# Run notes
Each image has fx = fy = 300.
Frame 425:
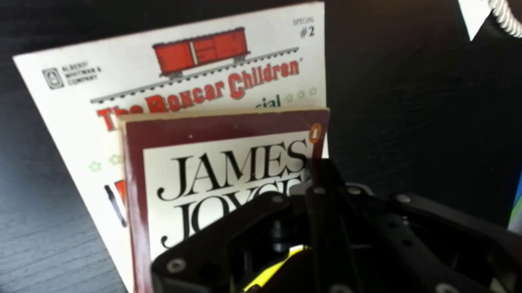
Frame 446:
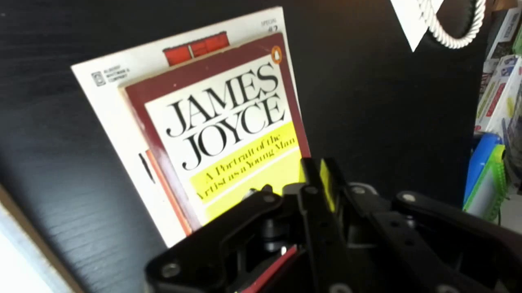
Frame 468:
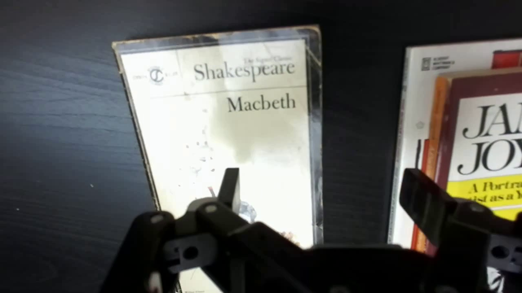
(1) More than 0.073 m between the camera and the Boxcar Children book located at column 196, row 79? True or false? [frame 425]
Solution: true
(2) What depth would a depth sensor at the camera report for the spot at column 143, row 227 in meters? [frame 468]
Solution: 0.101 m
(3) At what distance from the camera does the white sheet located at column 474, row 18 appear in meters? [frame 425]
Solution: 0.269 m
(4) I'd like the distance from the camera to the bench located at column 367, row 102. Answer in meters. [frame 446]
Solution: 0.312 m
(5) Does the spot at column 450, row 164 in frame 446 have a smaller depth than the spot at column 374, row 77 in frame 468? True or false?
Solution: false
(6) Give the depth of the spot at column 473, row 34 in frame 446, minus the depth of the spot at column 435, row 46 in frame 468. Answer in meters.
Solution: 0.239 m
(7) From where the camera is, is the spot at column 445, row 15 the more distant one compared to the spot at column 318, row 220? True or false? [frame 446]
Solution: true
